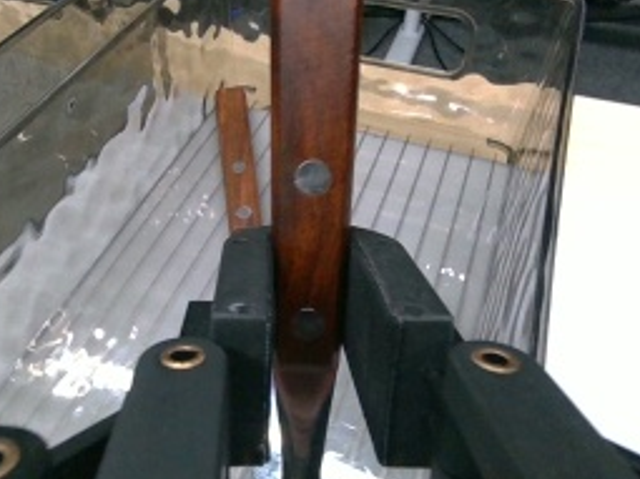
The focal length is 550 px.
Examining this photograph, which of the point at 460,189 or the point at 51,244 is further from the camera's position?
the point at 460,189

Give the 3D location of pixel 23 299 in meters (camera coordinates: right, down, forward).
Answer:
(-0.104, 0.021, 0.181)

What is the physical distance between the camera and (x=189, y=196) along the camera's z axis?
242 mm

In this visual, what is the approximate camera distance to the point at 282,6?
0.243ft

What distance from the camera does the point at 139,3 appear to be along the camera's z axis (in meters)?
0.26

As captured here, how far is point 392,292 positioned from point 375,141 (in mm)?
204

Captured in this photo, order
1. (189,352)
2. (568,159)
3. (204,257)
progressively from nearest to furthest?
(189,352) → (204,257) → (568,159)

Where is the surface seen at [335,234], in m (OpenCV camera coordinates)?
(0.002, -0.001, 0.083)

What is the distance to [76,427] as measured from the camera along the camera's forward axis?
173 millimetres

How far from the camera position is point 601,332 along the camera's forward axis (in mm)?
219

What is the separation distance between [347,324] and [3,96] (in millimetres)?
174

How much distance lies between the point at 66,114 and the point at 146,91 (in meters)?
0.05

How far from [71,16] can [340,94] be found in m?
0.18

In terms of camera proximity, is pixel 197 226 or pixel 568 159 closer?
pixel 197 226

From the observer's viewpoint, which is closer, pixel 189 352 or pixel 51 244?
pixel 189 352

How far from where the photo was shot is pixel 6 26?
312 mm

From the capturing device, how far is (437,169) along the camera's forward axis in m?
0.26

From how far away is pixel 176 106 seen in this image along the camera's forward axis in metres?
0.25

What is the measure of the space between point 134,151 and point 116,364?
0.09 metres

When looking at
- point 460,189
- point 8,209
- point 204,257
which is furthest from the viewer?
point 460,189

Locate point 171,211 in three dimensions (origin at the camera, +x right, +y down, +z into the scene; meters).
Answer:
(-0.066, -0.012, 0.236)

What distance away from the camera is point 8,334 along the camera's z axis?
0.586 ft

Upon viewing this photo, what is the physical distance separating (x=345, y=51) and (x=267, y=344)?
0.137 ft
